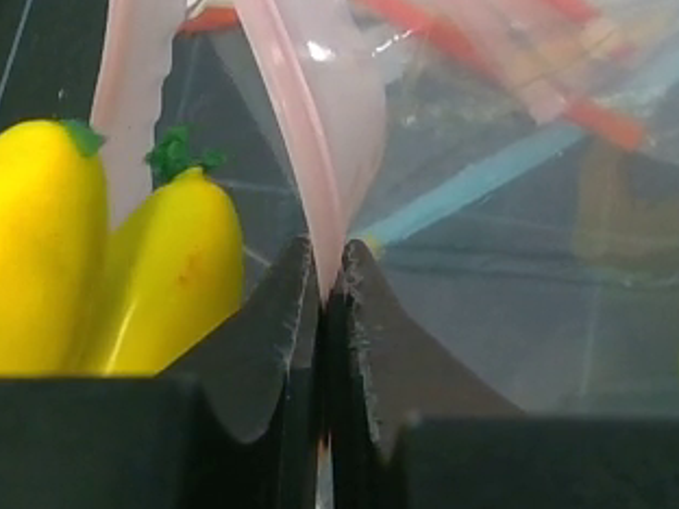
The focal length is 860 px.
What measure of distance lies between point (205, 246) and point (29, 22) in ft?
1.216

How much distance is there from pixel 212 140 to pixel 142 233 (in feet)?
0.966

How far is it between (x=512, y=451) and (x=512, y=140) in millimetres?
364

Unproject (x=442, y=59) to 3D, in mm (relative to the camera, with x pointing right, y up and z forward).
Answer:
(48, 91, 390)

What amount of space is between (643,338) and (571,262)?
4.3 cm

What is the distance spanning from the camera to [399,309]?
10.9cm

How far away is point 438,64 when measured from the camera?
1.279 feet

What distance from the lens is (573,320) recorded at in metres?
0.374

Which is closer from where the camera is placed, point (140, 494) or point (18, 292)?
point (140, 494)

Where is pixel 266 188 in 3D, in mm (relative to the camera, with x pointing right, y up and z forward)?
(-35, 33, 412)

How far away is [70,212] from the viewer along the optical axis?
0.116 meters

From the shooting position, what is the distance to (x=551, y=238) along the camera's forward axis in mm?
380

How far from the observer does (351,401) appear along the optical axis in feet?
0.266

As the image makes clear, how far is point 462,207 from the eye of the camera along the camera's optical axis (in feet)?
1.269

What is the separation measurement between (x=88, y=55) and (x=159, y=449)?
1.452 ft

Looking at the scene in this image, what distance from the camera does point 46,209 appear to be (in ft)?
0.372

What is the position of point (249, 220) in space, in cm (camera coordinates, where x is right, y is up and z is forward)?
(-4.3, 1.7, 41.0)

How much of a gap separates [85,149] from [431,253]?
275 mm

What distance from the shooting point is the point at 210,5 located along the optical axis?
431 millimetres

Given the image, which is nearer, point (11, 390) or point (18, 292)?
point (11, 390)
